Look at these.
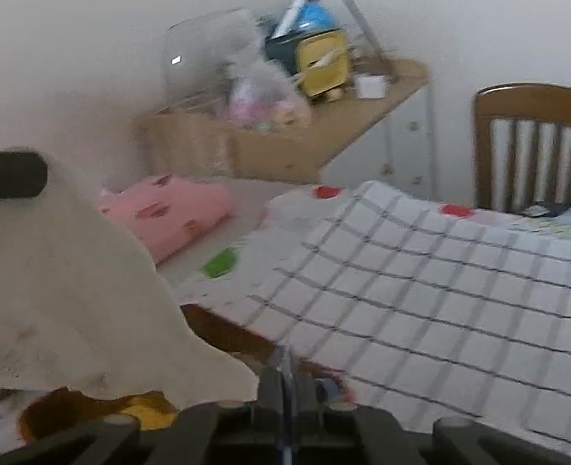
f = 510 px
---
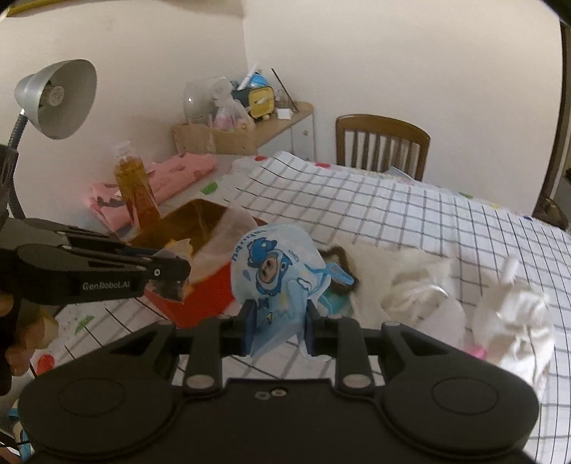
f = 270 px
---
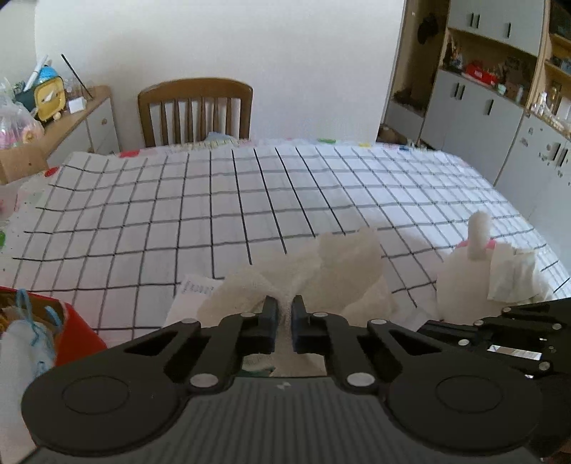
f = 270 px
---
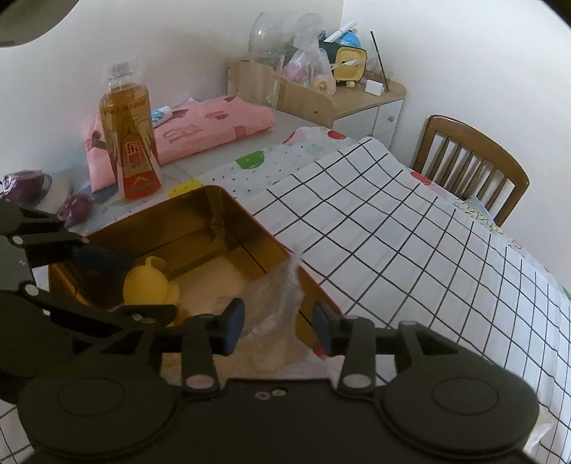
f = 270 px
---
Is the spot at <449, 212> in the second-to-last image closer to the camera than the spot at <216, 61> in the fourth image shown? Yep.
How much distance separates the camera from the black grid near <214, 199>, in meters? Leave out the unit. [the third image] 0.346
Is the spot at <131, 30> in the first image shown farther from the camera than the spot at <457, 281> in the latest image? Yep.
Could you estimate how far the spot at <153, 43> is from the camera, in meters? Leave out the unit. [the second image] 0.664
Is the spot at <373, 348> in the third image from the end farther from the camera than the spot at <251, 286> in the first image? Nope.
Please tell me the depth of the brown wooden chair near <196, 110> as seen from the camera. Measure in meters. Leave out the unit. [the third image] 0.964
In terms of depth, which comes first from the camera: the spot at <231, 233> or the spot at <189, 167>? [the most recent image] spot at <231, 233>
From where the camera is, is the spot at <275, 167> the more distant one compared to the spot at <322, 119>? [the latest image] Nope.
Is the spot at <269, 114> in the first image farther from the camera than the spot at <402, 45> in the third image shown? Nope.
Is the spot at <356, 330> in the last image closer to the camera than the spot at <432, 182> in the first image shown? Yep.
